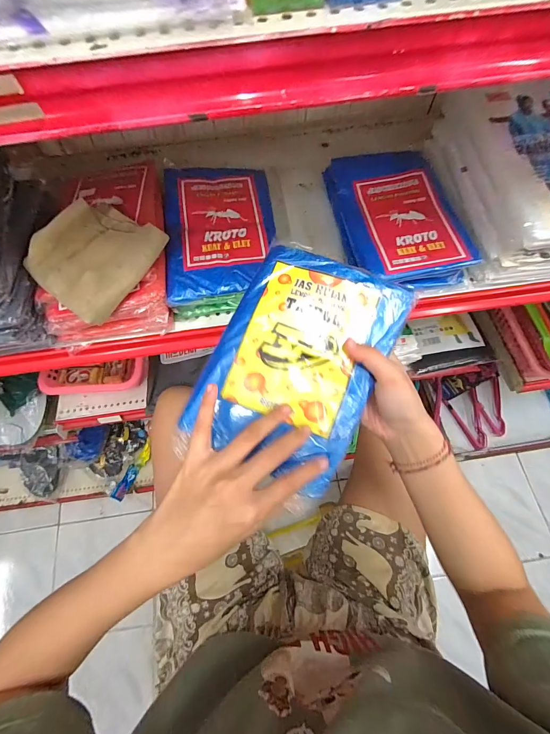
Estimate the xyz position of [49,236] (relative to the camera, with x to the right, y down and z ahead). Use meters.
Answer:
(-0.225, -0.129, 0.311)

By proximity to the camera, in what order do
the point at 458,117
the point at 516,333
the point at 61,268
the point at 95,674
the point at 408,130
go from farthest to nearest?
the point at 95,674, the point at 516,333, the point at 408,130, the point at 458,117, the point at 61,268

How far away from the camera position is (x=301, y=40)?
161 mm

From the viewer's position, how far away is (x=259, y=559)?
47.5 cm

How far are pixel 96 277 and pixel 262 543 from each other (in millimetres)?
438

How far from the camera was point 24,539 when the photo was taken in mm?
987

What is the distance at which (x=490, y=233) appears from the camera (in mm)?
365

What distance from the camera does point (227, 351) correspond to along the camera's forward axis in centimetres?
29.5

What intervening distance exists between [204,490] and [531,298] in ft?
1.559

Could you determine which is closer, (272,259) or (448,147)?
(272,259)

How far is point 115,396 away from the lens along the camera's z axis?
0.650m

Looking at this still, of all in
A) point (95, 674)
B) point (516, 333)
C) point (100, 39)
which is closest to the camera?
point (100, 39)

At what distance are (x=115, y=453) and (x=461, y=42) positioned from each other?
1058mm

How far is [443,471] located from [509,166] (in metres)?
0.335

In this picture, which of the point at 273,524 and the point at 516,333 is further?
the point at 273,524

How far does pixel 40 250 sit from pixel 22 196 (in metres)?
0.105

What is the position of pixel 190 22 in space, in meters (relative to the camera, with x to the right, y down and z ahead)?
(-0.042, -0.172, 0.158)

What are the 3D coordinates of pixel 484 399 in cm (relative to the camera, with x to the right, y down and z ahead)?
(66.1, 10.2, 101.9)

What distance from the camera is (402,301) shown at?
0.291 m

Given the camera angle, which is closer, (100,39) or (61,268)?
(100,39)

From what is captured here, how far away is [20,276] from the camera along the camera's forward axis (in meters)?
0.321

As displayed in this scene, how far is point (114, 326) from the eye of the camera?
35.4 centimetres

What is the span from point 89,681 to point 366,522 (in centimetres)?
96.6
